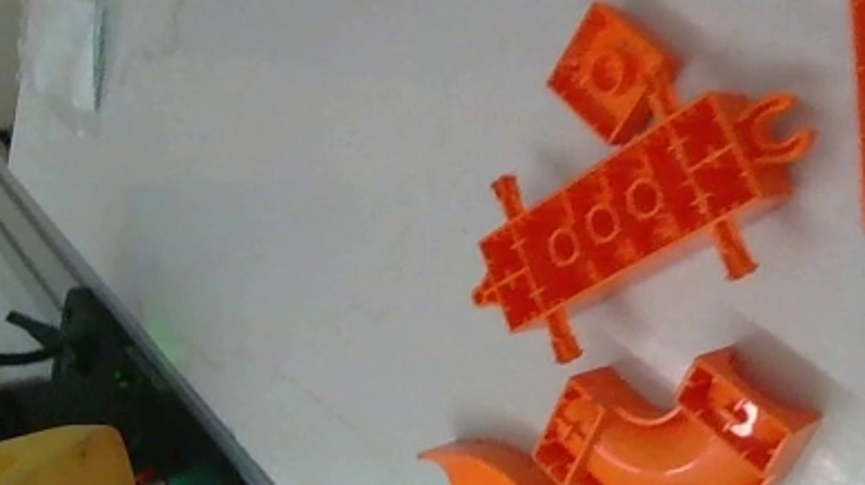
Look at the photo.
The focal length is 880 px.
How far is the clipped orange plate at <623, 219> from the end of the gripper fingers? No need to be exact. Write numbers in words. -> six inches
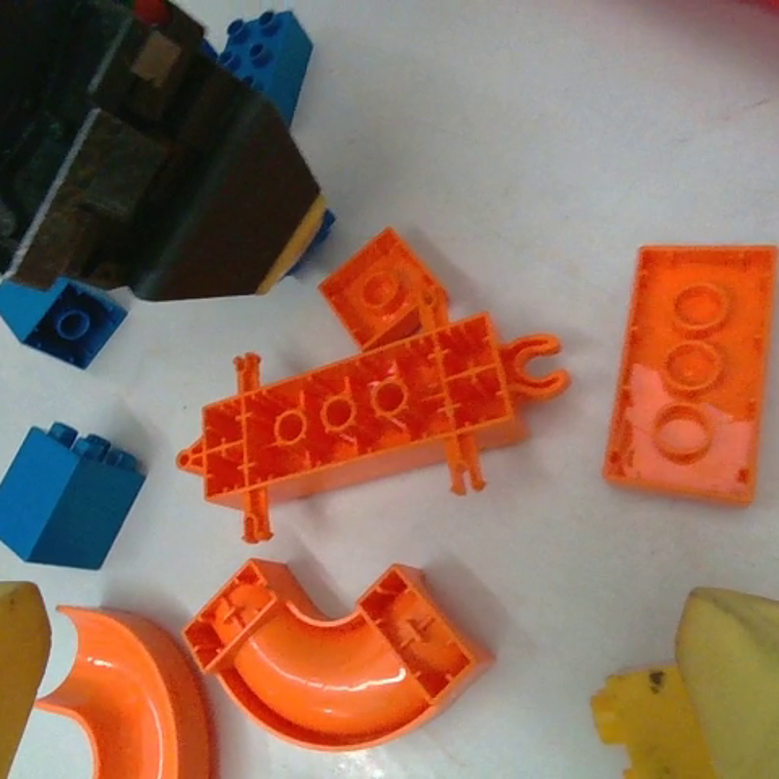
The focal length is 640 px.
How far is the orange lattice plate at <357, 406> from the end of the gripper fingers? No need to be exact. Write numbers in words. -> four inches
